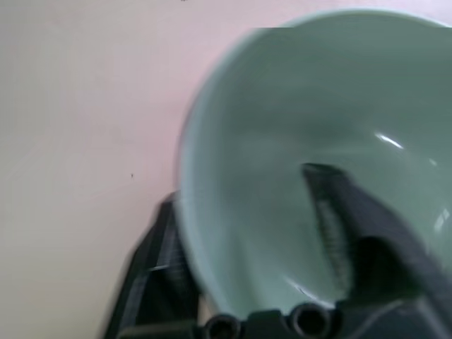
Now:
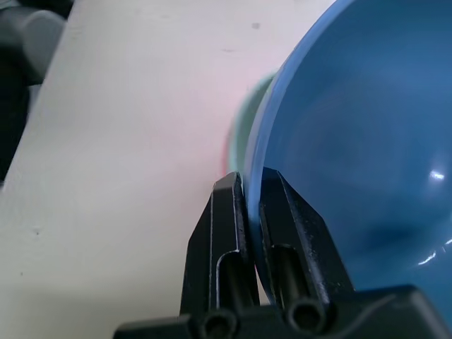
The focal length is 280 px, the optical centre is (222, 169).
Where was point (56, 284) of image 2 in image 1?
out of view
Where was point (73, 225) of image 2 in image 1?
out of view
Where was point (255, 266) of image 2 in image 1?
on the gripper
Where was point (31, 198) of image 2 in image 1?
out of view
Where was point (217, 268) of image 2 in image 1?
on the gripper
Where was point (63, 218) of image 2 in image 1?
out of view
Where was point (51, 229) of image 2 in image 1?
out of view
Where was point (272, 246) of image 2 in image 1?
on the gripper
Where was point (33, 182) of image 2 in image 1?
out of view
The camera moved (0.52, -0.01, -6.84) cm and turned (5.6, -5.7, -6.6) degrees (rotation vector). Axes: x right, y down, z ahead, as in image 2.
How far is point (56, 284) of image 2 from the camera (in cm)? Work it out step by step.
Same point in image 1: out of view, so can't triangulate
Estimated depth ≈ 18.9 cm
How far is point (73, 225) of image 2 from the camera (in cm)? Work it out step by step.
Same point in image 1: out of view, so can't triangulate
Estimated depth ≈ 19.9 cm
